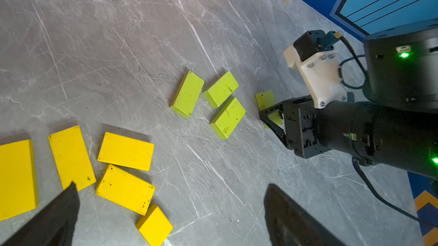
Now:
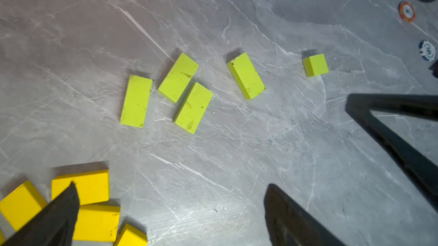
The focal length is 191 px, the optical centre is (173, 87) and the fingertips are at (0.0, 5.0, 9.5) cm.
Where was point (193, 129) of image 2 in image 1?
[227, 134]
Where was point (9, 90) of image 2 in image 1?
[87, 42]
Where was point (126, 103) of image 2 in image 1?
[181, 91]
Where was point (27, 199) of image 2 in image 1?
[79, 141]
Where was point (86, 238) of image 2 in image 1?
[119, 201]
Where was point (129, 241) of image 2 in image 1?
[157, 220]
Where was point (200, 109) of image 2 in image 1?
[235, 120]
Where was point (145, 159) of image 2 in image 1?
[182, 147]
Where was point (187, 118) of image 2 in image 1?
[224, 123]
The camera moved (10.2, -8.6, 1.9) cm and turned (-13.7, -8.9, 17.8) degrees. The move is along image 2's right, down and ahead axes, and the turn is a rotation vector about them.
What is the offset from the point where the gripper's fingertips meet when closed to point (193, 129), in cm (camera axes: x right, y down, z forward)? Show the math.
Match in image 1: (227, 134)
Lens distortion: small
Without the rotation = (227, 134) rotated by (13.7, 8.9, -17.8) degrees = (264, 65)
Disparity in x = 264 - 193 = 71 px
Pixels from centre = 264 - 173 = 91 px
Depth = (focal length · move right - pixels from centre · move ahead) / disparity = (191 · 10.2 - 91 · 1.9) / 71 = (1948.2 - 172.9) / 71 = 1775.3 / 71 = 25.0 cm
Right of the camera ≈ 2.6 cm
Down from the camera ≈ 5.2 cm
From the fingertips = (right, down, depth) - fingertips = (2.6, 5.2, 25.0) - (0.0, 5.0, 9.5) = (2.6, 0.2, 15.5) cm
Would closing now pinch that exact spot? no
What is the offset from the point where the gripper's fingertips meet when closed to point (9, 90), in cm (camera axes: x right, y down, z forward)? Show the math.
Match in image 1: (87, 42)
Lens distortion: small
Without the rotation = (87, 42) rotated by (13.7, 8.9, -17.8) degrees = (99, 21)
Disparity in x = 99 - 9 = 90 px
Pixels from centre = 99 - 173 = -74 px
Depth = (focal length · move right - pixels from centre · move ahead) / disparity = (191 · 10.2 - (-74) · 1.9) / 90 = (1948.2 - (-140.6)) / 90 = 2088.8 / 90 = 23.2 cm
Right of the camera = (x - centre x) · depth / focal length = (9 - 173) · 23.2 / 191 = -19.9 cm
Down from the camera = (y - centre y) · depth / focal length = (90 - 87) · 23.2 / 191 = 0.4 cm
From the fingertips = (right, down, depth) - fingertips = (-19.9, 0.4, 23.2) - (0.0, 5.0, 9.5) = (-19.9, -4.6, 13.7) cm
Would closing now pinch that exact spot? no
